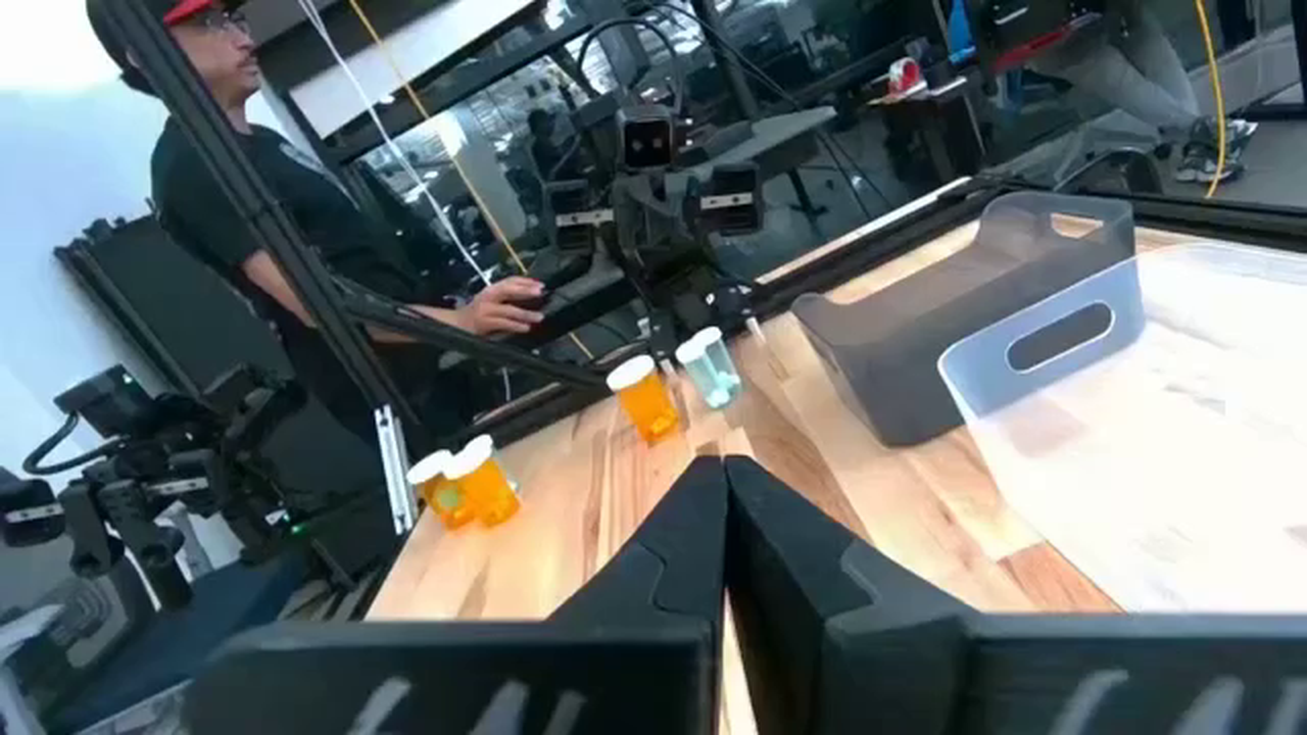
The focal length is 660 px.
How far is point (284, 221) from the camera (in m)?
0.685
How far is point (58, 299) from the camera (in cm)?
241.0
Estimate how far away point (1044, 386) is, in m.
0.402
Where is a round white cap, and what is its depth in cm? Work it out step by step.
Pixel: (478, 450)
Endpoints: (448, 477), (491, 439)
Size in the image = √((491 − 448)² + (477 − 439)²) = 57 px
Physical size ≈ 5.1 cm
Depth = focal length × physical size ÷ size in the image = 660 × 5.1 ÷ 57 = 59.1 cm
